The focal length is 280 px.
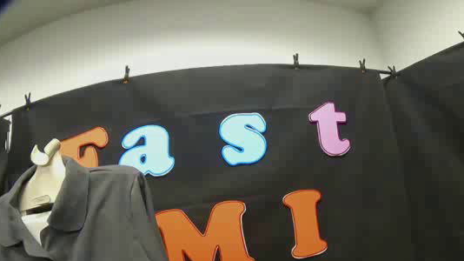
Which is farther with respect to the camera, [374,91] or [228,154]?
[374,91]

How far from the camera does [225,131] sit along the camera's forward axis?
3.776 feet

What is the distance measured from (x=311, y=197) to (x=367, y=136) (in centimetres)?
45.9

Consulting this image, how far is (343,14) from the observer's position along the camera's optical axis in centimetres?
195.4

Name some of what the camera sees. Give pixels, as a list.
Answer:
- white mannequin bust (42, 180)

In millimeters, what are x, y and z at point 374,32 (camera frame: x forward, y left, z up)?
(1927, -1008, 979)

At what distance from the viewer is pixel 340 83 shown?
134.0 centimetres

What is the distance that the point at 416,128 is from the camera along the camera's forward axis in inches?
44.06

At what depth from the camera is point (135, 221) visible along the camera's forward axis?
43.1 centimetres

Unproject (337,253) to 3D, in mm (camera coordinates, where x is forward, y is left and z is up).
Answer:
(993, -424, -584)

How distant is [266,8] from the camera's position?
1842mm

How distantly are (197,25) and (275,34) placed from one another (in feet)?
1.653

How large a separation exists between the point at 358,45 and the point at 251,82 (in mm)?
1043

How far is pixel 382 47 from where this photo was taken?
5.964 feet

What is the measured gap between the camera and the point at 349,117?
1.262 metres

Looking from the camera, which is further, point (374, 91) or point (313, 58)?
point (313, 58)

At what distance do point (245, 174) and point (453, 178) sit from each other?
34.24 inches

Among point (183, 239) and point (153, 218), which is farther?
point (183, 239)
